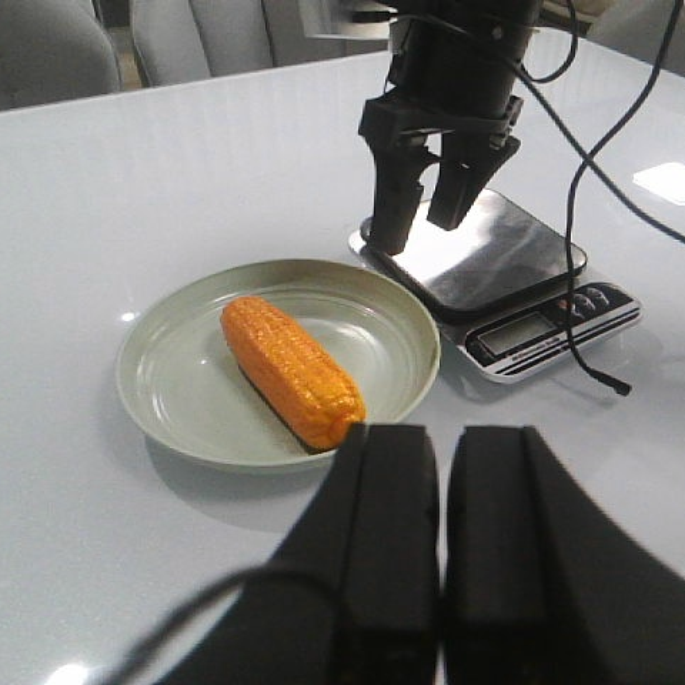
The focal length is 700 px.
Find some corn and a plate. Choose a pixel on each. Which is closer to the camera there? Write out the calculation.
Corn: pixel (318, 400), depth ≈ 38.6 cm
Plate: pixel (184, 391), depth ≈ 43.4 cm
Depths: 38.6 < 43.4
Answer: corn
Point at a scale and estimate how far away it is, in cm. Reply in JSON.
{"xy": [490, 277], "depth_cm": 50.2}
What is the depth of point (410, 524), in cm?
8.6
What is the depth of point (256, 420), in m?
0.421
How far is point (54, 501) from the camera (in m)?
0.379
